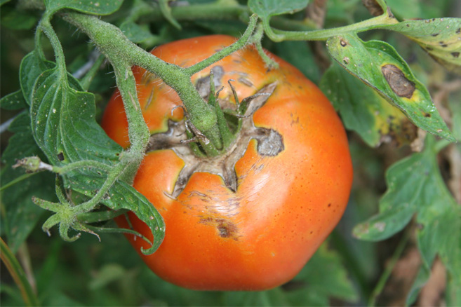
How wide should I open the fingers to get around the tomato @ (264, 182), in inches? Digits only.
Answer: 3.0
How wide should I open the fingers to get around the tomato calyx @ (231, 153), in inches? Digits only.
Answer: 1.5
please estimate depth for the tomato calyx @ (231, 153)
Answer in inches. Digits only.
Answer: 8.0
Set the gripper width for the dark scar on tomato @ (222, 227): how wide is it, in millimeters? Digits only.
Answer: 5
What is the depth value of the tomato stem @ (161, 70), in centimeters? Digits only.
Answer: 19.2
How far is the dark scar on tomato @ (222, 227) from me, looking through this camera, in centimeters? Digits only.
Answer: 19.7
